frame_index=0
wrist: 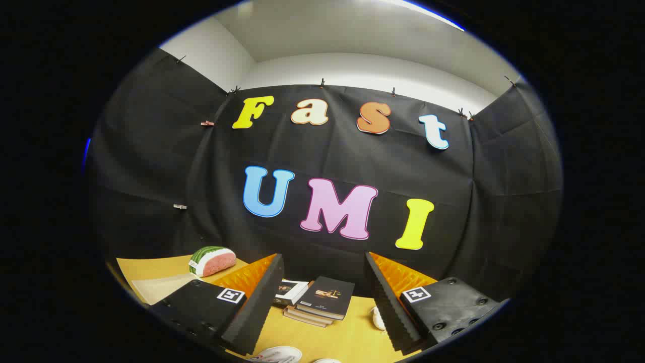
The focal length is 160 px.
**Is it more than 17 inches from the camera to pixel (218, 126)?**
yes

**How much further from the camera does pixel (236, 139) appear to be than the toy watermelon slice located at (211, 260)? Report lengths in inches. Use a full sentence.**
Measured from the camera, pixel (236, 139) sits behind the toy watermelon slice located at (211, 260) by 18.2 inches.

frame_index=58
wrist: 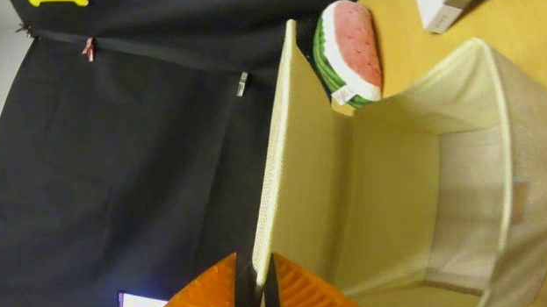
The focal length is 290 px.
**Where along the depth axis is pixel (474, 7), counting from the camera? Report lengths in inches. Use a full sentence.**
Relative to the camera, pixel (474, 7) sits at a depth of 11.8 inches.

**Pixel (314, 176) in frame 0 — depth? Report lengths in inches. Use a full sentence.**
The range from the camera to pixel (314, 176) in frame 0 is 34.3 inches.

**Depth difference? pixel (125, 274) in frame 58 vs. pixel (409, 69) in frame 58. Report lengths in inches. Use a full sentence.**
The depth of pixel (125, 274) in frame 58 exceeds that of pixel (409, 69) in frame 58 by 16.1 inches.

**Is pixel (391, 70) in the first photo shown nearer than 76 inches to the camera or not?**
yes

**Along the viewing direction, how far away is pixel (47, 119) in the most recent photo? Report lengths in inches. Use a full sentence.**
The camera is separated from pixel (47, 119) in the most recent photo by 34.0 inches.

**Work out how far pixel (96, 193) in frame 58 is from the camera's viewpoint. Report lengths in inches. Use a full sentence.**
The estimated depth of pixel (96, 193) in frame 58 from the camera is 35.1 inches.

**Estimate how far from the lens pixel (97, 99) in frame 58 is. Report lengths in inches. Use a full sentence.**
Relative to the camera, pixel (97, 99) in frame 58 sits at a depth of 36.7 inches.

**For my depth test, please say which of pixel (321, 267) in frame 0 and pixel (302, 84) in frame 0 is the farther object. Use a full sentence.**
Measured from the camera, the farther of pixel (321, 267) in frame 0 and pixel (302, 84) in frame 0 is pixel (302, 84) in frame 0.

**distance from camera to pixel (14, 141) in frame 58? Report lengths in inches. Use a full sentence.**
Measured from the camera, pixel (14, 141) in frame 58 is 31.4 inches away.

